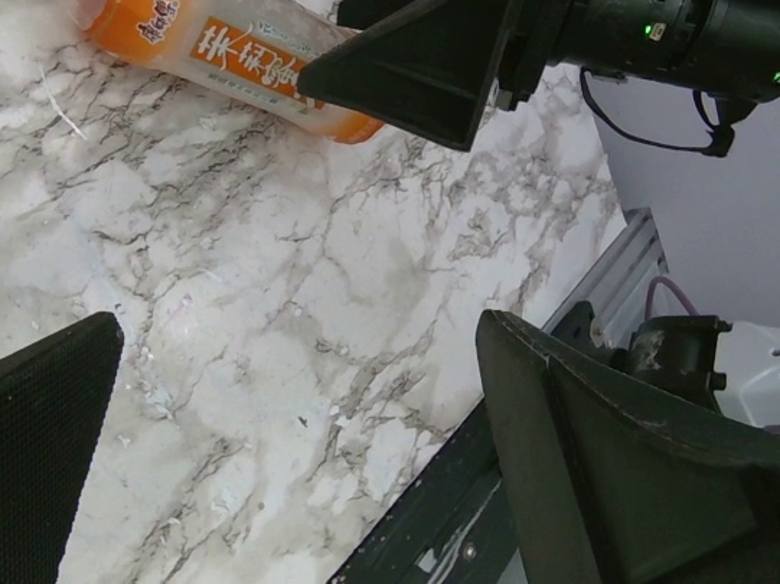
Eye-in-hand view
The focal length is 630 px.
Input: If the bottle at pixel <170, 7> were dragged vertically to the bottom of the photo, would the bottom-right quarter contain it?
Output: no
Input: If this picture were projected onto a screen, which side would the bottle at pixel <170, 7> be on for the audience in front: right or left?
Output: left
